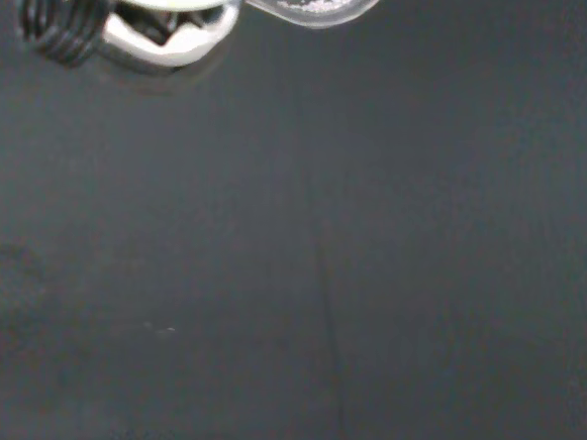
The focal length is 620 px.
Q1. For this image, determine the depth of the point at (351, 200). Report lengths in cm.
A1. 44.1

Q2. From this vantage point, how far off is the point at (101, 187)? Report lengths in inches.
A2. 16.0

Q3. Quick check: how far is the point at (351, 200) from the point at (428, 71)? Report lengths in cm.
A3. 16.1

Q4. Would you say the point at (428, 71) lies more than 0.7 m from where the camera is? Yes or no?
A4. No.

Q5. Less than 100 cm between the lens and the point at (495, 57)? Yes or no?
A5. Yes.

